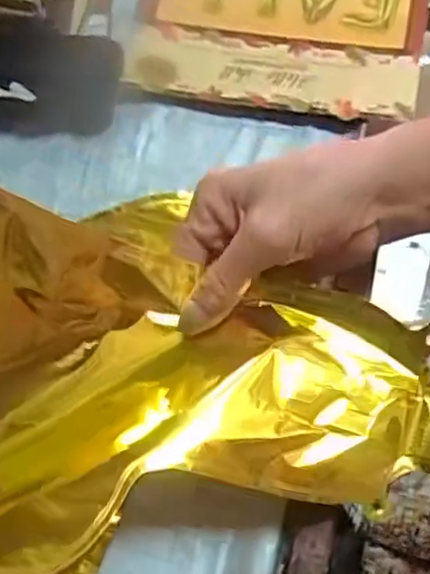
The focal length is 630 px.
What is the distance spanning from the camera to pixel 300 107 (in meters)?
0.454

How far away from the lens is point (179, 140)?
45.9 centimetres

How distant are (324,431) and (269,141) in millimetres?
216

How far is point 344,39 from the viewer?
1.547 feet

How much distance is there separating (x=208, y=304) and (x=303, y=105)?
0.183 m

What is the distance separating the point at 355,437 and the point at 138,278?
5.58 inches

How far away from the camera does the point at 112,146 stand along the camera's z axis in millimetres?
457

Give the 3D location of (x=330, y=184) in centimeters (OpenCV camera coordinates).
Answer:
(5.7, -4.6, 33.0)

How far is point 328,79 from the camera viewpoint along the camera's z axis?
0.459 m

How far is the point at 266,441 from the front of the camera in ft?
0.998

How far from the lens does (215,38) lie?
48.0cm

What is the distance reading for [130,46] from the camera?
1.555ft

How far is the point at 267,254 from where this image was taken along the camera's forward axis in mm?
329

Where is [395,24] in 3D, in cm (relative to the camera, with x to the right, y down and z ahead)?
(12.1, -16.7, 47.6)

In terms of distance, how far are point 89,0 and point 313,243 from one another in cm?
26.6

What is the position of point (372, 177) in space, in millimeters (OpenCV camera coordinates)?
(78, -50, 334)
